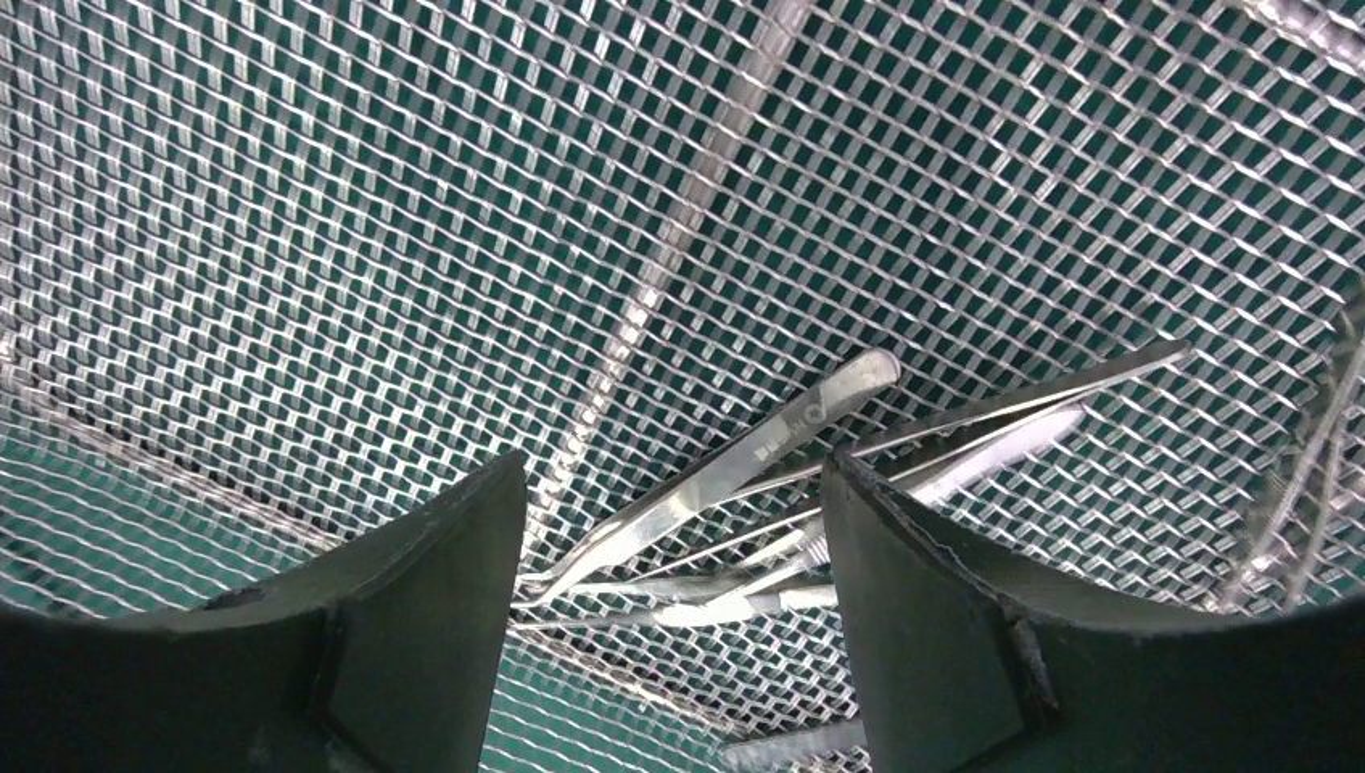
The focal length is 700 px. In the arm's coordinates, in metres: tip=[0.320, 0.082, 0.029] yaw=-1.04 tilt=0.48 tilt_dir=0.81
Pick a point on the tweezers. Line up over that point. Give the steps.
Tweezers: pixel (757, 451)
Going straight down, the gripper lands at: (683, 428)
Error right in the picture ≈ 0.018 m
Error up in the picture ≈ -0.005 m
Picture right, in the arm's axes = (cos(yaw), sin(yaw)) = (cos(-1.04), sin(-1.04)) = (0.506, -0.862)
Picture up, in the arm's axes = (-sin(yaw), cos(yaw)) = (0.862, 0.506)
Move = error right * picture right + error up * picture up = 0.018 * (0.506, -0.862) + (-0.005) * (0.862, 0.506) = (0.005, -0.018) m
Target = tip + move = (0.320, 0.082) + (0.005, -0.018) = (0.325, 0.064) m
Distance to move = sqrt(0.005^2 + (-0.018)^2) = 0.019 m
Lined up before moving (within 0.02 m)? 0.019 < 0.02, so yes
